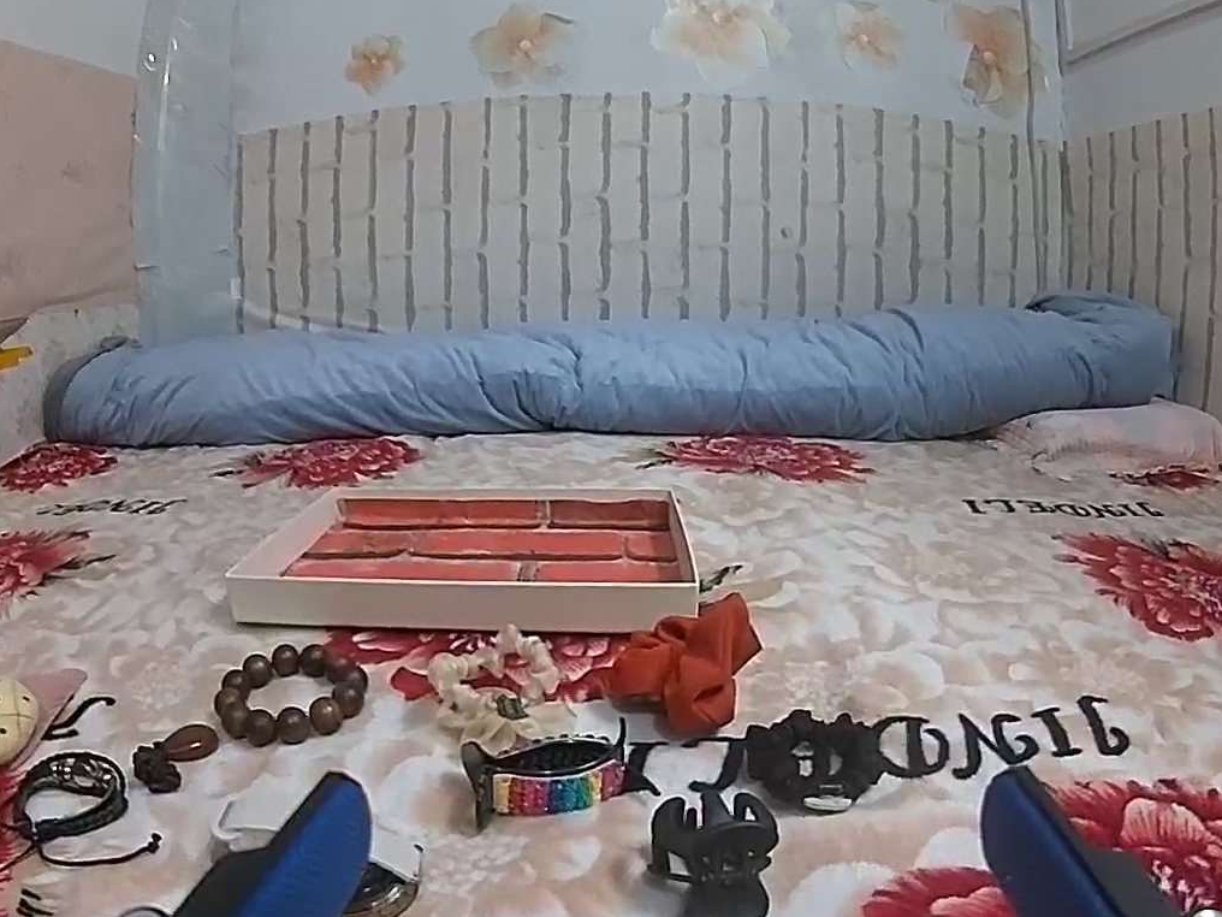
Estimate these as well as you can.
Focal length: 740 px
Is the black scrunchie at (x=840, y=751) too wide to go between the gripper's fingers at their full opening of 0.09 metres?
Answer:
nope
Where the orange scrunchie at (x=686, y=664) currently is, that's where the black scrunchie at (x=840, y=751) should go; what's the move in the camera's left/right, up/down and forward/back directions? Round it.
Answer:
0.07 metres left; 0.04 metres up; 0.02 metres forward
